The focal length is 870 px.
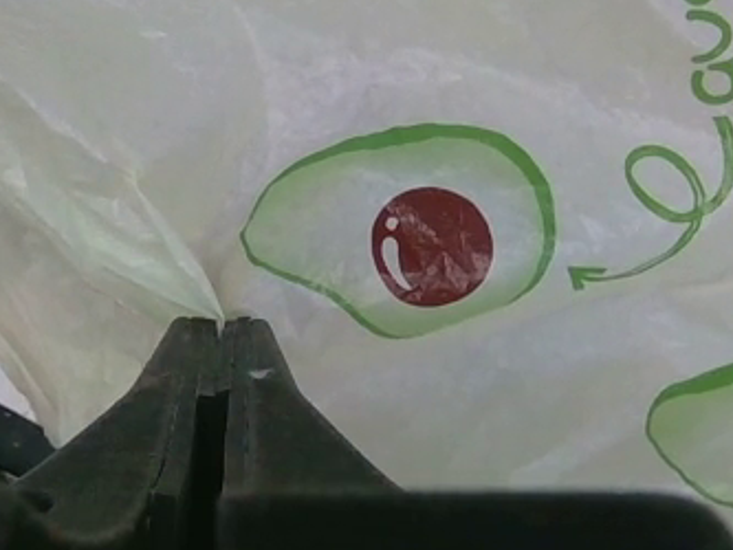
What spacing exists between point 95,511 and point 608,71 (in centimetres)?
24.3

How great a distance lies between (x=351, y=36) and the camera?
0.257 metres

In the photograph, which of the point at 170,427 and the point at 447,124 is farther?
the point at 447,124

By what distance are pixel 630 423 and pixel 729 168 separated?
3.45 inches

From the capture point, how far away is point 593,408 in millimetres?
286

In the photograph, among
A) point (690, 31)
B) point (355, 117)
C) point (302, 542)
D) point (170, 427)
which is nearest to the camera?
point (302, 542)

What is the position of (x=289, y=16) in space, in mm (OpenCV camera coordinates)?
(-23, -77, 252)

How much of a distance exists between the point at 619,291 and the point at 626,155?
43mm

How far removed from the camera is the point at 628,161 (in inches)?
11.06

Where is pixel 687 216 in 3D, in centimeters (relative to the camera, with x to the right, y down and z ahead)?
(10.2, -1.9, 28.9)

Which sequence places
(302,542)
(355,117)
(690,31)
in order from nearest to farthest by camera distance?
(302,542) → (355,117) → (690,31)

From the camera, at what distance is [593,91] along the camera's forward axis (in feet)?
0.906

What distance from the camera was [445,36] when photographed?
26.4 cm

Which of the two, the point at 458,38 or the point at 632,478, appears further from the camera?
the point at 632,478

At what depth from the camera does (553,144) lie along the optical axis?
0.273 m

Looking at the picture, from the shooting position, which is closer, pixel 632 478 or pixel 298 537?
pixel 298 537

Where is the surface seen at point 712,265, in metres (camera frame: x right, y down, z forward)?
(0.111, -0.004, 0.295)

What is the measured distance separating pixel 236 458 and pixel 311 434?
1.1 cm

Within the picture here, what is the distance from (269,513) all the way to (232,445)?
5.7cm

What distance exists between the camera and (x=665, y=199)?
0.937 ft

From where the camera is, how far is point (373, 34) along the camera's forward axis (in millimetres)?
258

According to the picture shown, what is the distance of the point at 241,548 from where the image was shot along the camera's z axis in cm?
3.3

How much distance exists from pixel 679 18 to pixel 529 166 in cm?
6.7
